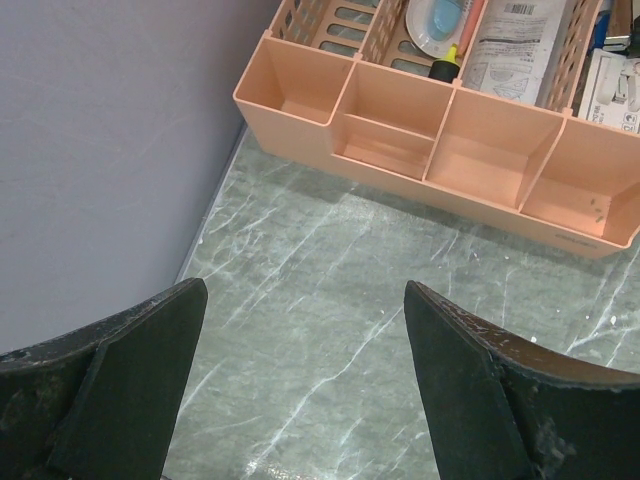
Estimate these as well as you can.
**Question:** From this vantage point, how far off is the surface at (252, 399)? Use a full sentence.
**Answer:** The depth of the surface at (252, 399) is 13.2 in.

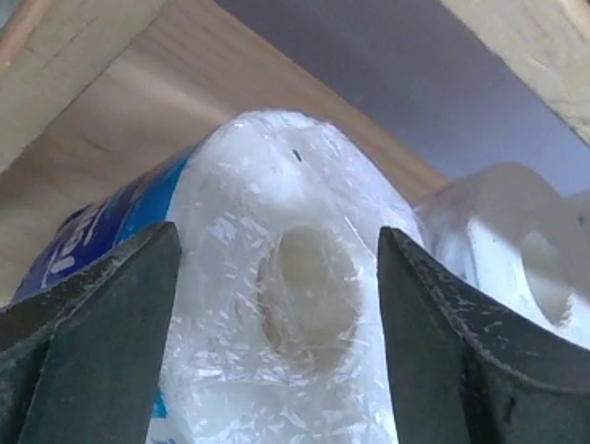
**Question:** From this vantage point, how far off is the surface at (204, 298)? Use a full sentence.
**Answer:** The depth of the surface at (204, 298) is 6.3 in.

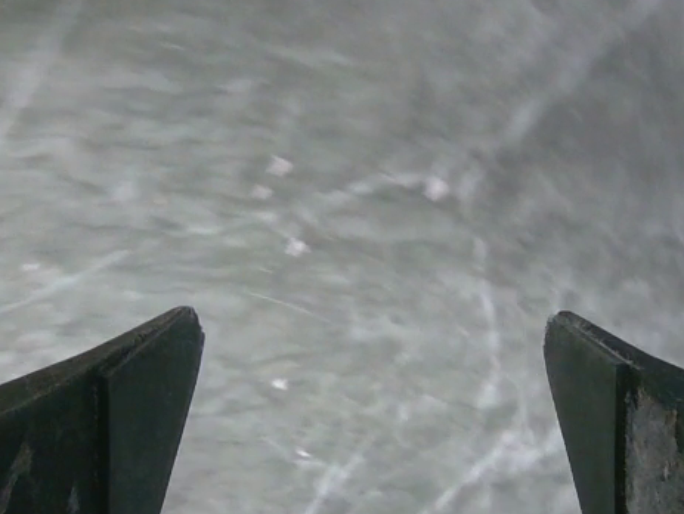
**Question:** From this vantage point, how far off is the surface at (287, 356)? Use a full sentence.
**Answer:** The depth of the surface at (287, 356) is 11.4 in.

